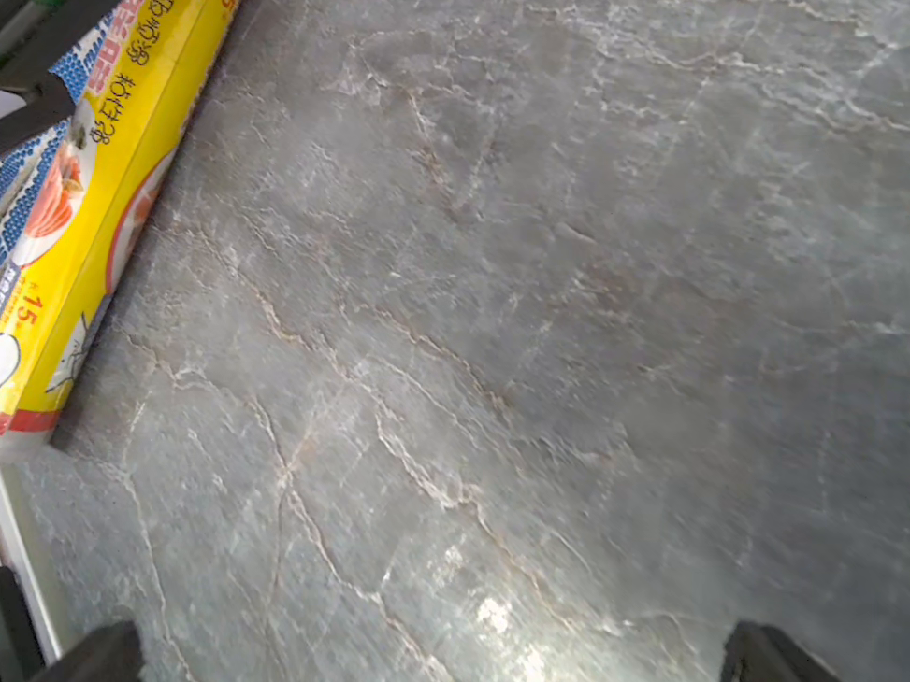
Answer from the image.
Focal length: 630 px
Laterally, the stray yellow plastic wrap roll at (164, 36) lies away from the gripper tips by 9.9 centimeters to the left.
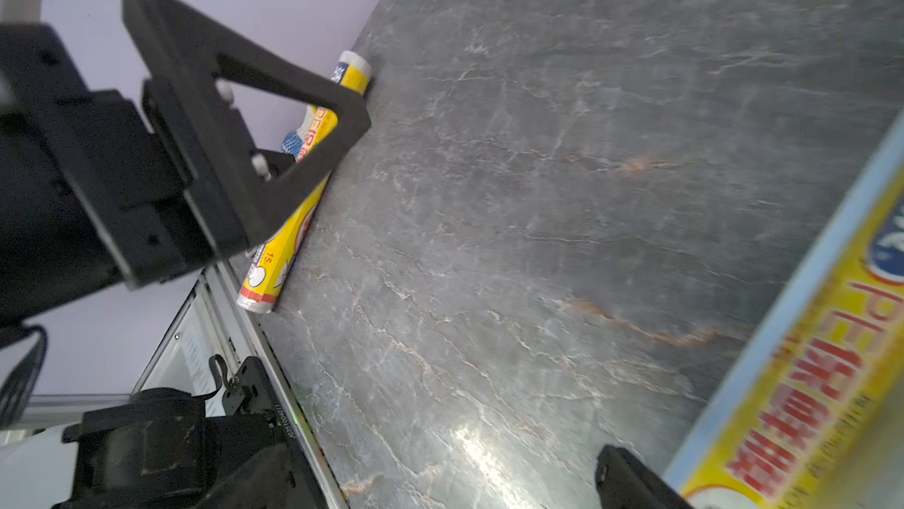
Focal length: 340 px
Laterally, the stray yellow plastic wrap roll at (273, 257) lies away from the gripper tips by 18.9 centimeters to the left.
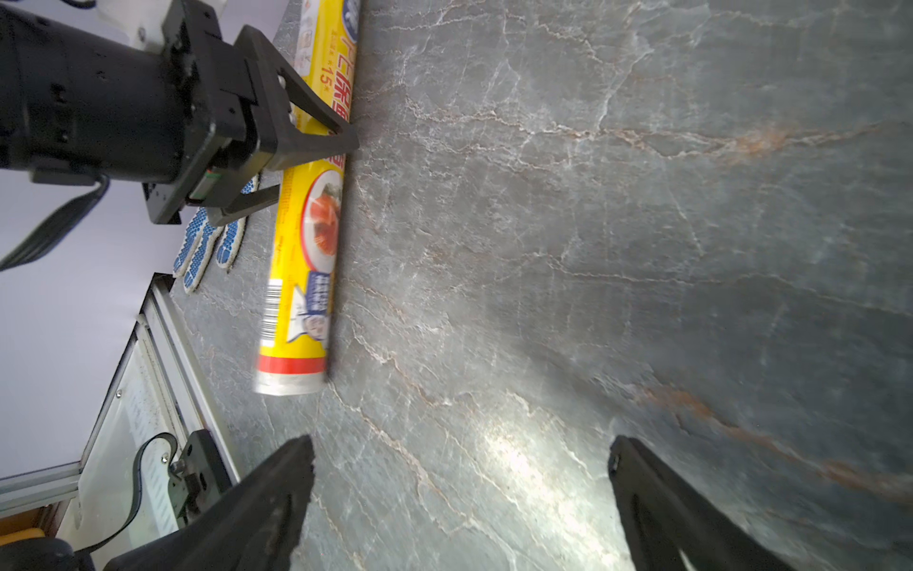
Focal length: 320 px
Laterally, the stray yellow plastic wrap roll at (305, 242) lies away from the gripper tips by 9.9 centimeters to the left.
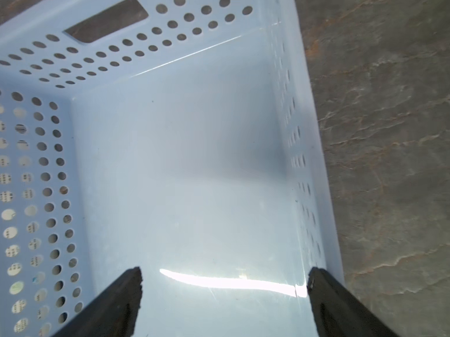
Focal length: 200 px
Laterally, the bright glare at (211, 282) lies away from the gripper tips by 1.1 centimeters to the left.
